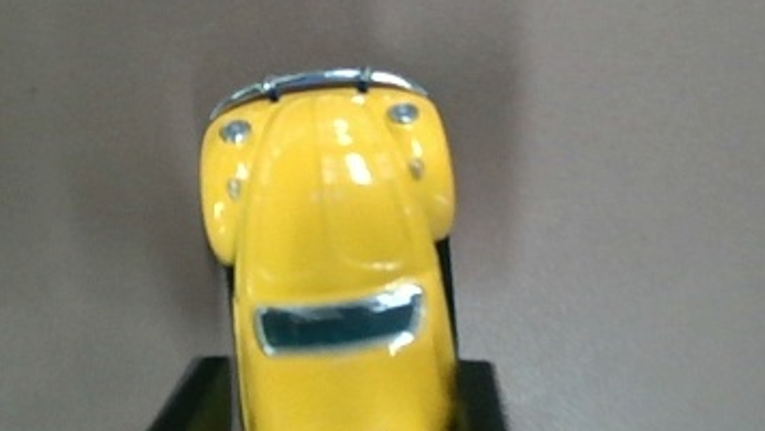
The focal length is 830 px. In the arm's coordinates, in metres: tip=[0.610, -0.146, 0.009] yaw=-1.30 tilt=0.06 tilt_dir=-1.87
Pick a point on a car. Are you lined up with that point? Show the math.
Car: at (341, 337)
Spot straight below the gripper: (345, 406)
Offset right in the picture ≈ 0.000 m
Offset up in the picture ≈ 0.024 m
Picture right, in the arm's axes = (cos(yaw), sin(yaw)) = (cos(-1.30), sin(-1.30)) = (0.267, -0.964)
Picture up, in the arm's axes = (-sin(yaw), cos(yaw)) = (0.964, 0.267)
Move = offset right · picture right + offset up · picture up = 0.000 · (0.267, -0.964) + 0.024 · (0.964, 0.267) = (0.023, 0.006) m
Target = tip + move = (0.610, -0.146) + (0.023, 0.006) = (0.633, -0.140) m
Length of the move = √(0.023² + 0.006²) = 0.024 m
Lined up (within 0.02 m)? 0.024 ≥ 0.02, so no
